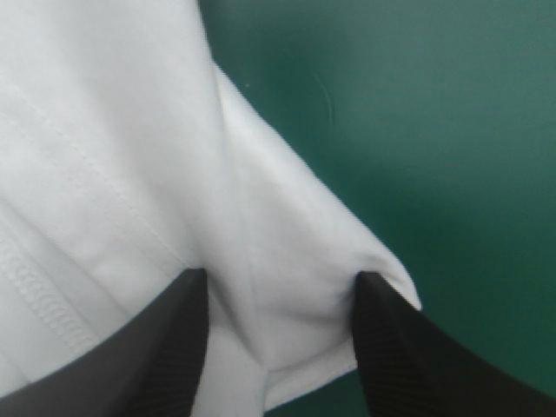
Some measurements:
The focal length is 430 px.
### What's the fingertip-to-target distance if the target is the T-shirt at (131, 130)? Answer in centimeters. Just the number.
6.2

